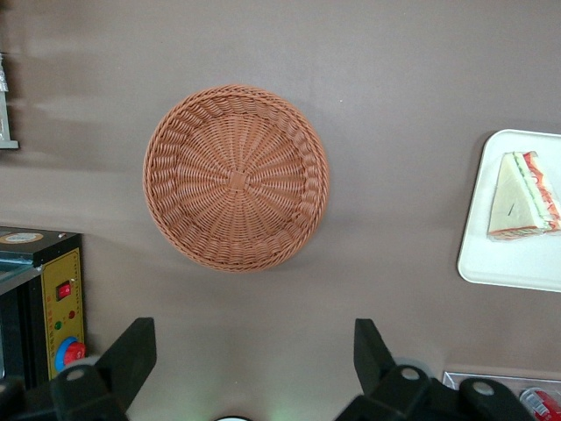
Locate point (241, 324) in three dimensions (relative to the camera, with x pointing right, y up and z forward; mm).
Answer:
(-78, -208, 643)

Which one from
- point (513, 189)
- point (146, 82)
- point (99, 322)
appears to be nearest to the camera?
point (513, 189)

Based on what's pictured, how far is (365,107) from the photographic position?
0.552 meters

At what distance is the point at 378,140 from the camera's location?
1.846ft

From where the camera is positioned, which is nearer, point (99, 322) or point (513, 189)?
point (513, 189)

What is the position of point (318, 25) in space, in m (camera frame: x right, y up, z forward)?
(0.056, 0.296, 0.529)

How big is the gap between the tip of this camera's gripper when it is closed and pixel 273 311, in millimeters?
488

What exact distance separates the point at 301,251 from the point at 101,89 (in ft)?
1.423

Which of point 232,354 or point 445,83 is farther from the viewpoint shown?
point 232,354

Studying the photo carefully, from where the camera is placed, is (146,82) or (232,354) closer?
(146,82)

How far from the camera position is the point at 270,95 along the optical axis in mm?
501

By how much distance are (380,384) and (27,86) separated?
702mm

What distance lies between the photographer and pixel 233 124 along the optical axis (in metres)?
0.552

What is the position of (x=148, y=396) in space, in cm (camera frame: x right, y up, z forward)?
(-27.2, -36.6, 68.4)

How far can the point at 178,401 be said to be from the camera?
2.244 feet

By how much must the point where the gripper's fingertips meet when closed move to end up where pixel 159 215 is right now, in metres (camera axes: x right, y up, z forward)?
(-0.187, 0.052, 0.386)

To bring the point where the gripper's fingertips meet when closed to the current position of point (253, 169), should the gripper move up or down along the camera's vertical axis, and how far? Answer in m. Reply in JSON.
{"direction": "up", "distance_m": 0.127}

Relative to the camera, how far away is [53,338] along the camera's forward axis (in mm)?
558

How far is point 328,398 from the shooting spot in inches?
26.35

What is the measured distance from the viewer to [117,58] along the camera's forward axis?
0.550m

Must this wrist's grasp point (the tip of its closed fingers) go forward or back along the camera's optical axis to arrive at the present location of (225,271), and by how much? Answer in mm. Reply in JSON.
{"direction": "forward", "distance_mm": 397}

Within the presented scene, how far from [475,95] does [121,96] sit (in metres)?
0.578

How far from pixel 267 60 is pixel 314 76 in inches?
3.09

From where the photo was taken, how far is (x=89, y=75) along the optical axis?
0.557m

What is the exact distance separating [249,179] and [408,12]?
1.176ft

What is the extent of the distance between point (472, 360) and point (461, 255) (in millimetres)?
214

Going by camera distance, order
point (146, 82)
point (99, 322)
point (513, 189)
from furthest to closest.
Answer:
point (99, 322) → point (146, 82) → point (513, 189)
